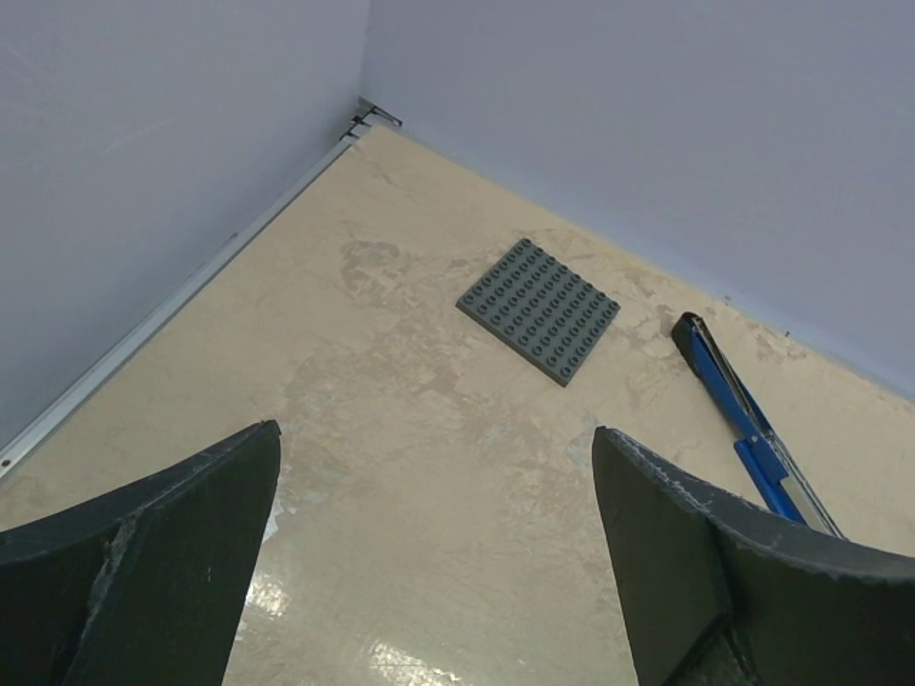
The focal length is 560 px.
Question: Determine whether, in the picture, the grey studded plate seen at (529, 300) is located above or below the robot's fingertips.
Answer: Above

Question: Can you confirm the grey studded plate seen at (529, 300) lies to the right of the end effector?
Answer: Yep

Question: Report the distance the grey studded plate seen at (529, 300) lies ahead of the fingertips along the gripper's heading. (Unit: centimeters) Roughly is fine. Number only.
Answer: 32

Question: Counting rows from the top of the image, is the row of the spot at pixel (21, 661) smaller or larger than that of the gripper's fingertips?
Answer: Larger

